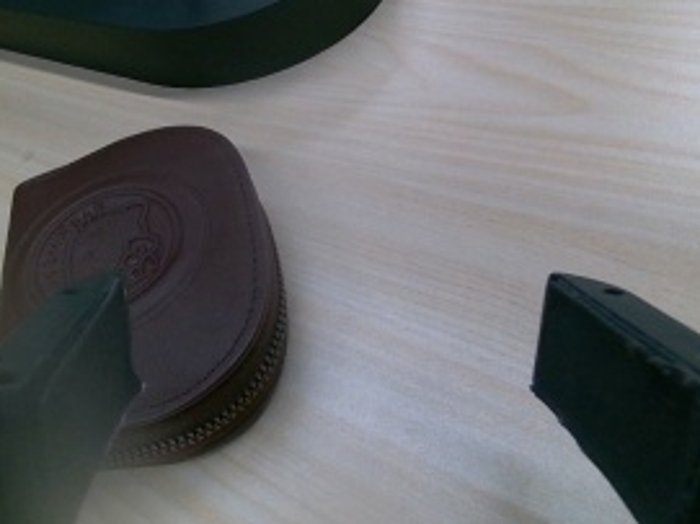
measured distance the pouch @ (153, 280) to the spot at pixel (647, 256):
0.135m.
the pouch @ (153, 280) depth from viewpoint:
0.149m.
3D distance between the spot at pixel (370, 89) and the spot at pixel (525, 432):
0.137m.
the spot at pixel (370, 89) rearward offset from the spot at pixel (510, 318):
0.060m.
